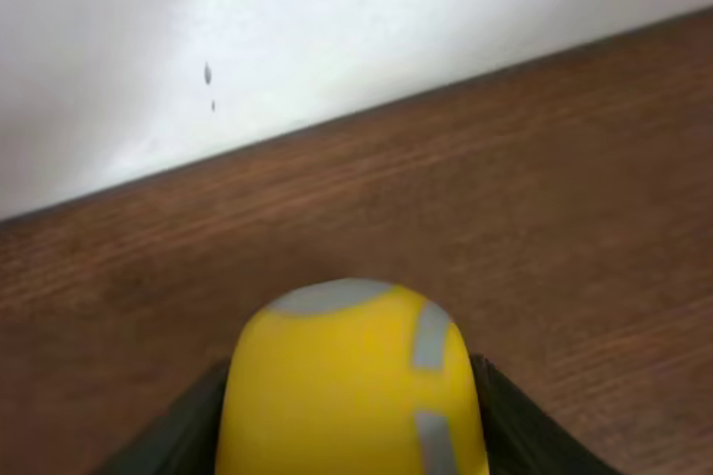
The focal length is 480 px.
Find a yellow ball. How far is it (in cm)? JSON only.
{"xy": [349, 389], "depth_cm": 7.4}
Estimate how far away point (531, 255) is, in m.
0.138
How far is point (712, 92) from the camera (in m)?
0.155
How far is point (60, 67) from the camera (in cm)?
11.1
